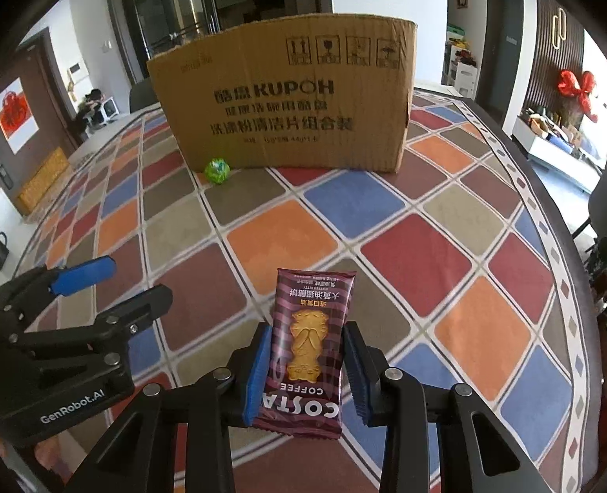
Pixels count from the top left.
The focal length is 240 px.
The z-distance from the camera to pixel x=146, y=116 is 53.6 cm.
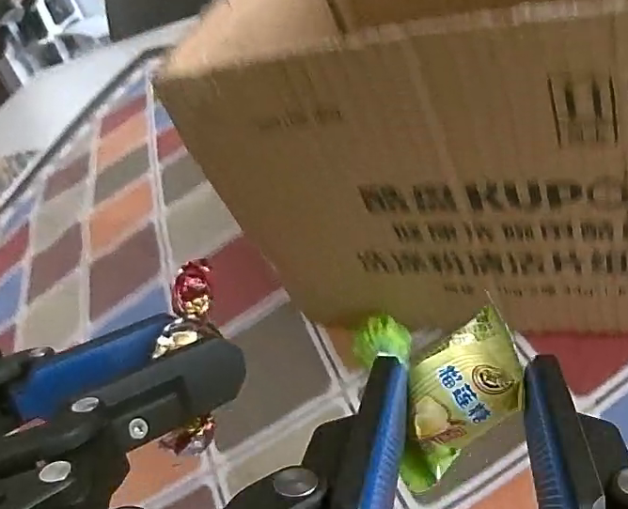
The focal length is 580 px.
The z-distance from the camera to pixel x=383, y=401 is 9.7 cm.
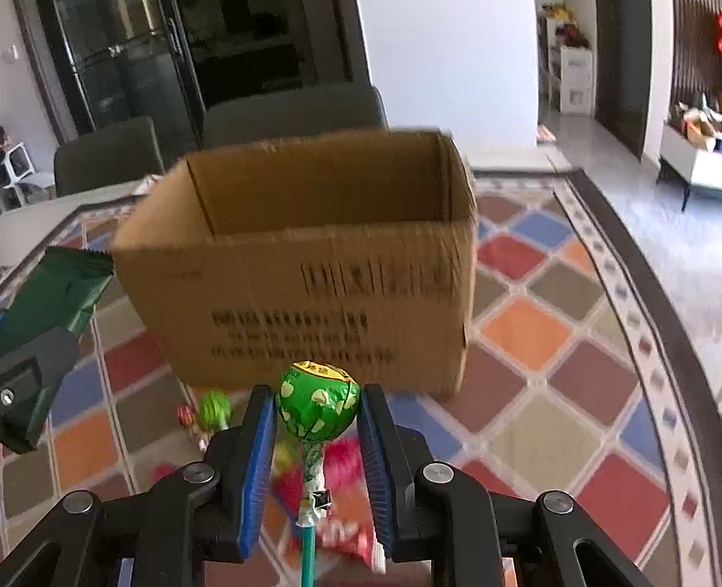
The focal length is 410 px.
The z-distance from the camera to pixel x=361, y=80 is 125.5 cm.
